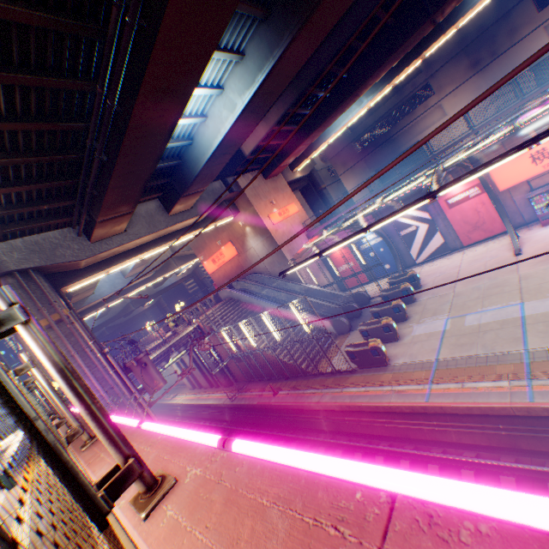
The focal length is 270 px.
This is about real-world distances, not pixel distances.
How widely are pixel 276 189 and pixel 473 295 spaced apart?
63.9 feet

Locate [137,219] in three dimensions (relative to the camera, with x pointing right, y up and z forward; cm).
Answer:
(-903, 365, 1811)

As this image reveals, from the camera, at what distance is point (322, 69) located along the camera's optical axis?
1689 cm

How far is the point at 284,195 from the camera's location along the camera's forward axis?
28266 millimetres

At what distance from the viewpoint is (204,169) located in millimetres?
16094

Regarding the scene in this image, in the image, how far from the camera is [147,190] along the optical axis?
58.5 ft

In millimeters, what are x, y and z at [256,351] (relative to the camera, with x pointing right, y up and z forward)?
(-1323, -5506, 19688)

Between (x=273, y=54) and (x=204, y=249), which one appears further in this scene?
(x=204, y=249)

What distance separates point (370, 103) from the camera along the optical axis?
79.7ft

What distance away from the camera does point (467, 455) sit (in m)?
8.77

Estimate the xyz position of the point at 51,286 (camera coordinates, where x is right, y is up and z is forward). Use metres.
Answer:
(-11.83, -0.66, 14.59)

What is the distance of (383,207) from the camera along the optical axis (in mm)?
21547

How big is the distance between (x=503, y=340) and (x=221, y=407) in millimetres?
18979

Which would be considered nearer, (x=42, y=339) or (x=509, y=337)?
(x=42, y=339)

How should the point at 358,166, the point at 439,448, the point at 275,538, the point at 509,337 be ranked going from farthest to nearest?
the point at 358,166 → the point at 509,337 → the point at 439,448 → the point at 275,538

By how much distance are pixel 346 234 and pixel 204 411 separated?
20.3 metres

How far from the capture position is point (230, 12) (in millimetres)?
7559

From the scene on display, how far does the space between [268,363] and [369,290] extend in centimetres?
1153

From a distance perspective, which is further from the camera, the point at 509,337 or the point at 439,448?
the point at 509,337

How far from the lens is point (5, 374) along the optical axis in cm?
117

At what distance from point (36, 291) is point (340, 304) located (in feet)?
62.1

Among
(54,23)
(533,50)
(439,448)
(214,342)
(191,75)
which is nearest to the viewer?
(54,23)

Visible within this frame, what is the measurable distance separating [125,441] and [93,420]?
198mm
